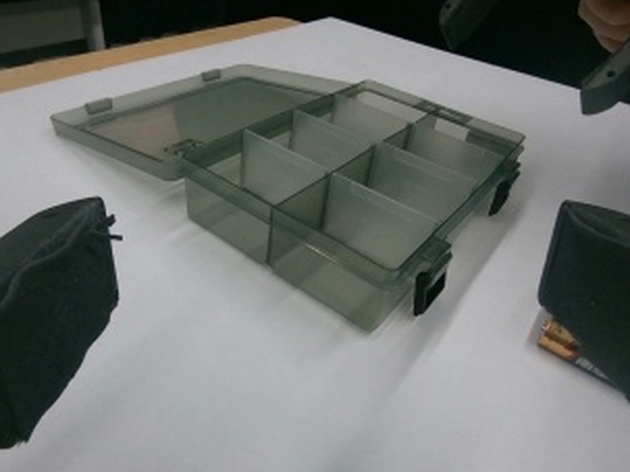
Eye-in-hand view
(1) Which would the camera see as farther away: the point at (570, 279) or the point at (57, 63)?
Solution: The point at (57, 63).
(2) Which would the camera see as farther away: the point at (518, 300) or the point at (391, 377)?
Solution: The point at (518, 300).
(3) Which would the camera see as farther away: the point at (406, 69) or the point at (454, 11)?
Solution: The point at (406, 69).
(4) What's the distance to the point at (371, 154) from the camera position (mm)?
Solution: 275 millimeters.
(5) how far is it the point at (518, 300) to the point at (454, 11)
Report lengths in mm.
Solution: 163 millimeters.
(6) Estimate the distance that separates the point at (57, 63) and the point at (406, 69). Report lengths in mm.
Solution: 392 millimeters.
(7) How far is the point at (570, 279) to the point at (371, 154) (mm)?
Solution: 200 millimeters.
